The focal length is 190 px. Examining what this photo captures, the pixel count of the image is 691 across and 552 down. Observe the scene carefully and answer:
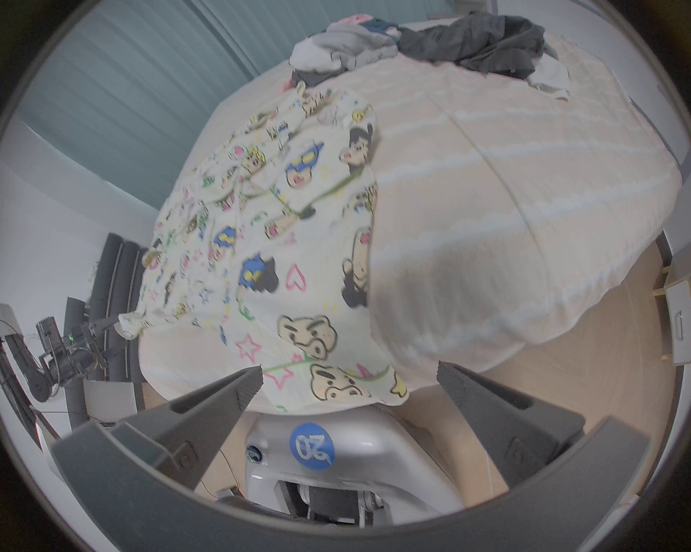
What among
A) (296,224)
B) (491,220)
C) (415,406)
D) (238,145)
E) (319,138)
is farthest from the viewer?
(415,406)

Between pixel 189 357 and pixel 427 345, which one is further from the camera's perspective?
pixel 189 357

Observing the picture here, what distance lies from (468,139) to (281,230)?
0.733 ft

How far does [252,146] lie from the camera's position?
9.71 inches

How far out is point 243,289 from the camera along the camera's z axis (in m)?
0.172

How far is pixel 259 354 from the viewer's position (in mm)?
160

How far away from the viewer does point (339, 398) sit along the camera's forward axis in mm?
146

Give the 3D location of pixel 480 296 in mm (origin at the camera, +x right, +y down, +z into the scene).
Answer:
(100, 15, 120)

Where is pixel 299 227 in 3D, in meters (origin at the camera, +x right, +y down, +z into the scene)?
(-0.044, -0.045, 0.170)

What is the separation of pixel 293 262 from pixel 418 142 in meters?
0.185

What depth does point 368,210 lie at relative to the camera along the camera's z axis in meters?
0.156

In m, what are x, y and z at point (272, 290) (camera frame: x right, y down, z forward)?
(-0.066, 0.014, 0.162)

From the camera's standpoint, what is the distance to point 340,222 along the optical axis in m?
0.160

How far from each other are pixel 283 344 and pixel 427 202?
6.98 inches

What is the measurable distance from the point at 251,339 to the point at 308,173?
0.582 ft

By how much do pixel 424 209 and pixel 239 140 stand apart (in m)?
0.384

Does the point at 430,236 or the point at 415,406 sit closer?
the point at 430,236

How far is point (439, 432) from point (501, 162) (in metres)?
0.625

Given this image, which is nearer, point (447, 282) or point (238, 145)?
point (447, 282)

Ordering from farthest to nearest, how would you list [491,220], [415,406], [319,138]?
[415,406] > [319,138] > [491,220]

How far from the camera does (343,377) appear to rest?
141mm

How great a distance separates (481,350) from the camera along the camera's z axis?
12.4 centimetres

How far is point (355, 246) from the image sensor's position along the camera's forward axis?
0.152m
